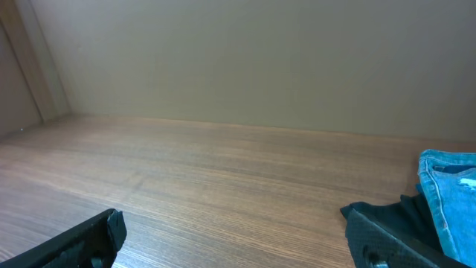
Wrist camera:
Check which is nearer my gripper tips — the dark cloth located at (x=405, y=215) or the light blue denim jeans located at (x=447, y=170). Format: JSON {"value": "dark cloth"}
